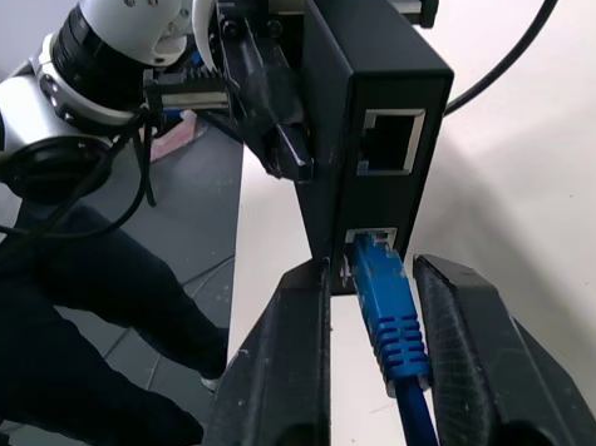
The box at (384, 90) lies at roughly 8.7cm from the camera.
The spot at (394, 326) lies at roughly 8.7cm from the camera.
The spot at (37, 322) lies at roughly 62.8cm from the camera.
